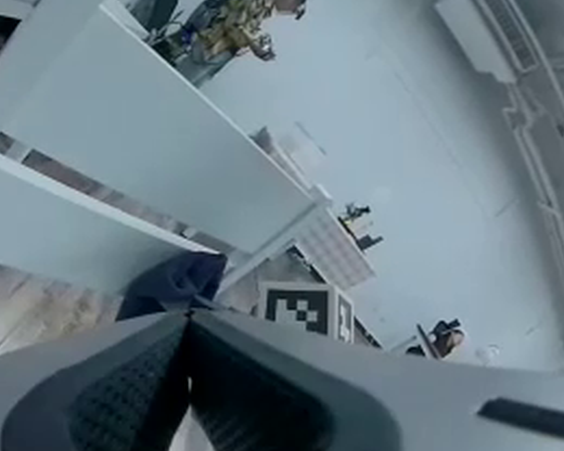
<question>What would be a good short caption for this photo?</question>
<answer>A gripper's tilted view of a pale room with white furniture and a marker box.</answer>
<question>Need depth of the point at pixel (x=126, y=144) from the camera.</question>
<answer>0.2 meters</answer>
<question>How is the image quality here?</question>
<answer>The picture is soft and a little blurry, with a cool bluish tint.</answer>
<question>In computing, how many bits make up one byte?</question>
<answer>Eight bits</answer>
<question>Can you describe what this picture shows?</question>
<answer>A tilted wide-angle view past dark gripper fingers shows white furniture panels, a dark blue cloth-like item, a box with a black and white square marker, and a pale wall with plants or dried flowers near the top.</answer>
